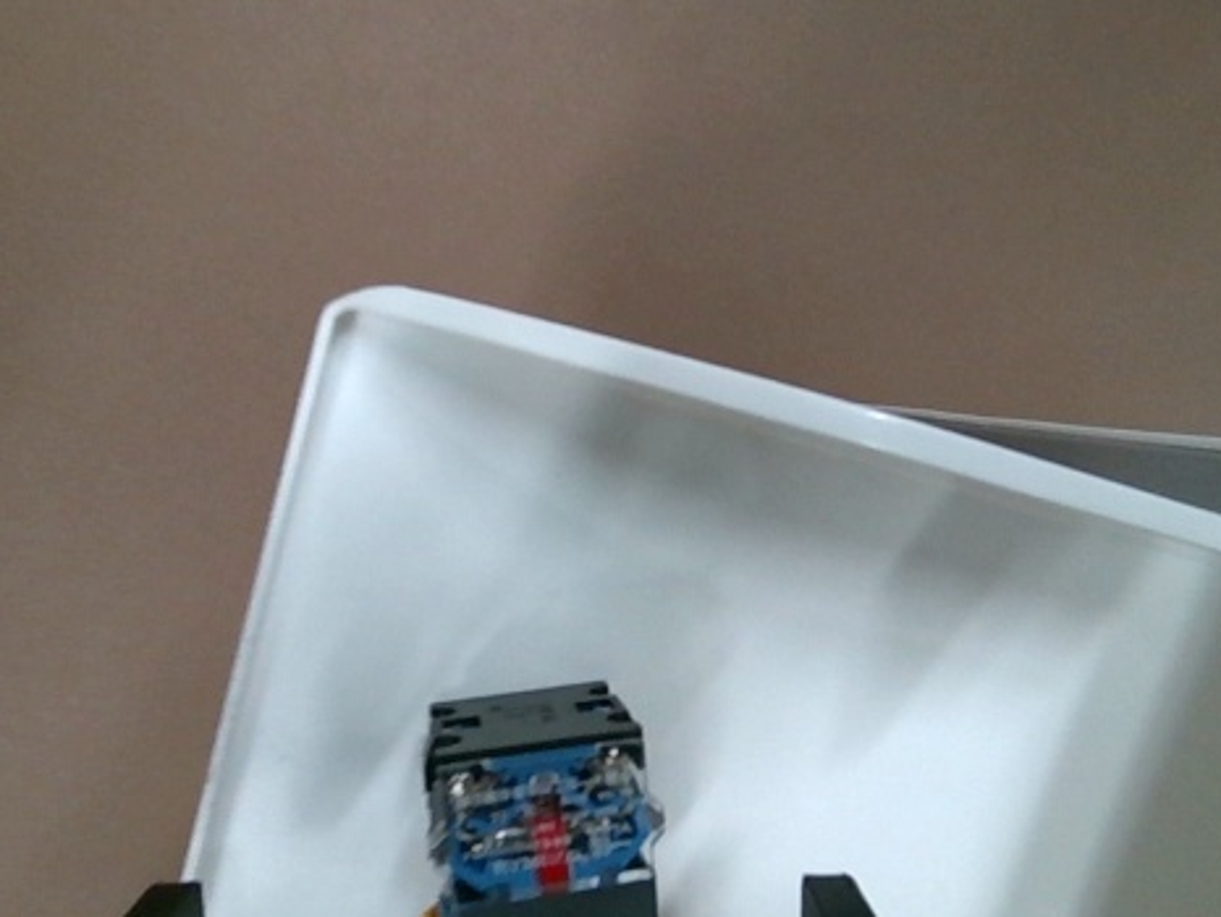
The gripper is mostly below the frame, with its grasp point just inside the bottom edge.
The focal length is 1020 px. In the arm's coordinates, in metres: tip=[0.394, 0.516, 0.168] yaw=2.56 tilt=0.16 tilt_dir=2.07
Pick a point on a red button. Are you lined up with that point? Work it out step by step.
Red button: pixel (546, 902)
Where the gripper would land: (505, 897)
Error right in the picture ~ 0.005 m
Error up in the picture ~ 0.006 m
Picture right, in the arm's axes = (cos(yaw), sin(yaw)) = (cos(2.56), sin(2.56)) = (-0.836, 0.549)
Picture up, in the arm's axes = (-sin(yaw), cos(yaw)) = (-0.549, -0.836)
Move = error right * picture right + error up * picture up = 0.005 * (-0.836, 0.549) + 0.006 * (-0.549, -0.836) = (-0.007, -0.002) m
New position = tip + move = (0.394, 0.516) + (-0.007, -0.002) = (0.387, 0.514) m
Distance to move = sqrt((-0.007)**2 + (-0.002)**2) = 0.007 m
Lined up (within 0.02 m)? 0.007 < 0.02, so yes
